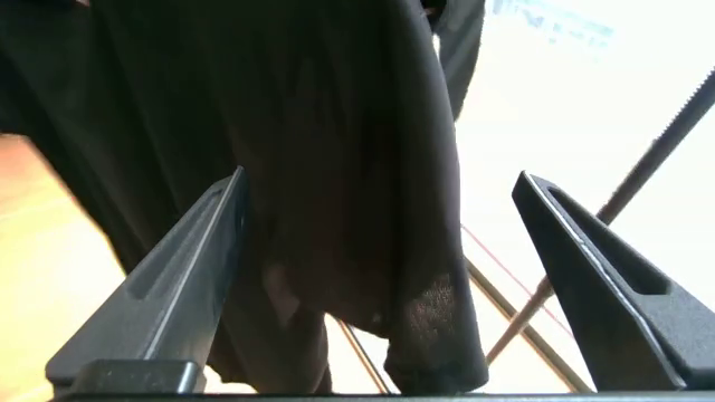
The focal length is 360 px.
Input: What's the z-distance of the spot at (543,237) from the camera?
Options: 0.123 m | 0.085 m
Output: 0.123 m
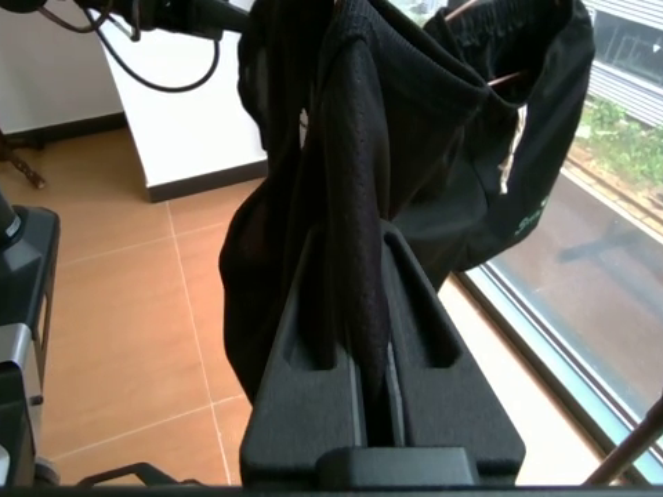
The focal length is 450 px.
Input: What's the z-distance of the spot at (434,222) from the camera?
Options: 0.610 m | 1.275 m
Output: 0.610 m
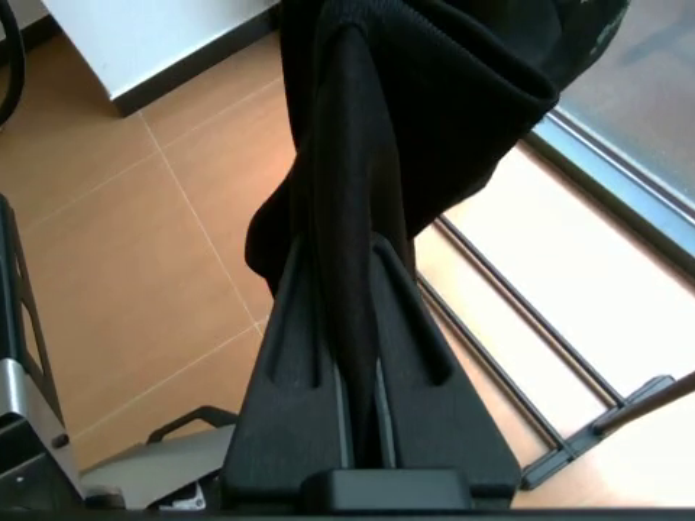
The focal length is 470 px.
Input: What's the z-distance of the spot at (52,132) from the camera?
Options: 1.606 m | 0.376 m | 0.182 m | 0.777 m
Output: 1.606 m
